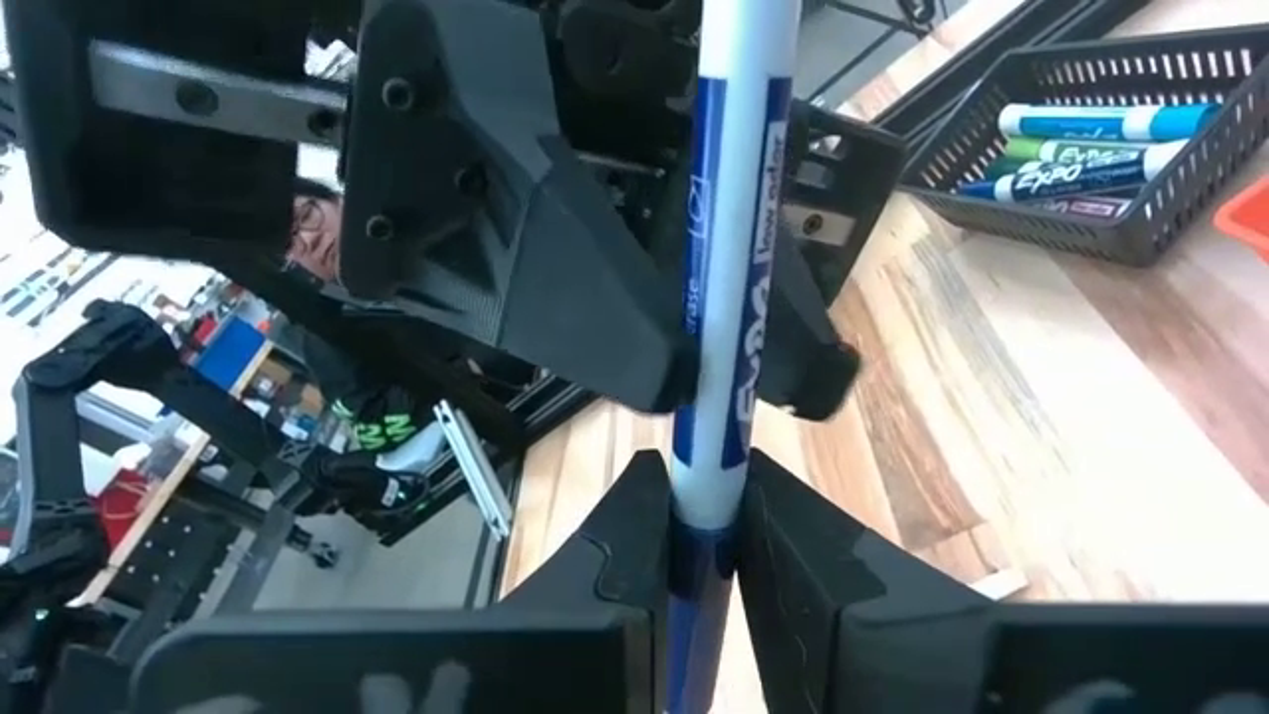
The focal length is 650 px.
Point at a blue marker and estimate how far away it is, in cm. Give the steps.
Location: (1028, 119)
Endpoints: (998, 121), (1208, 121)
Span in pixels = 1208 - 998 = 210 px
True span ~ 11.4 cm
Distance = focal length * true span / span in pixels = 650 * 11.4 / 210 = 35.3 cm
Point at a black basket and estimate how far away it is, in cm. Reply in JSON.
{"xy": [1186, 68], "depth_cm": 31.4}
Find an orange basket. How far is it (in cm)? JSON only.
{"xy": [1240, 219], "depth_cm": 23.6}
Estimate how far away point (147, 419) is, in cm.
294.7
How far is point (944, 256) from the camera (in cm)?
41.3
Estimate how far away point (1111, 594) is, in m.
0.247
